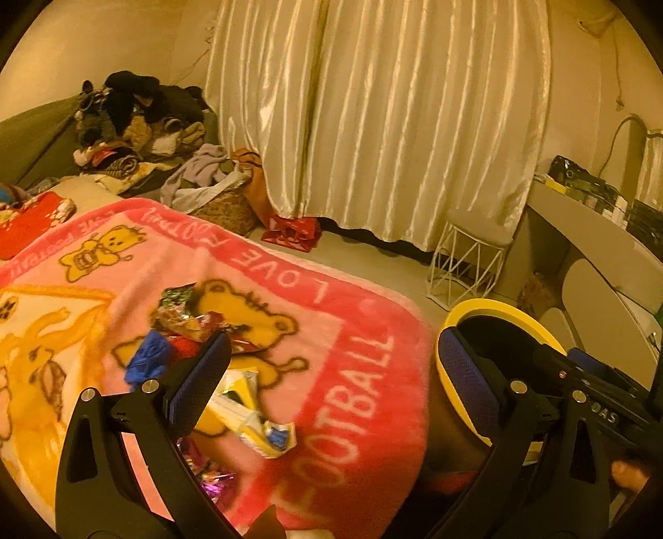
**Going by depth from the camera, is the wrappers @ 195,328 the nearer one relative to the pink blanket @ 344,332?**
yes

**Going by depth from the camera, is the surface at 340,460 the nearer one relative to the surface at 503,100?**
yes

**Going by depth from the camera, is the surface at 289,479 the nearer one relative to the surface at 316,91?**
yes

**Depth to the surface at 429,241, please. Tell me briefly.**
It's about 137.9 cm away.

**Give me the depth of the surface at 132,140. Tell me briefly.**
It's about 103.6 cm away.

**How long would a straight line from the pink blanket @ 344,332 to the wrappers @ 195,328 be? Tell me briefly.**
Around 18.0 cm, point to point.

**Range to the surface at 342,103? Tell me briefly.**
It's 120.3 cm away.

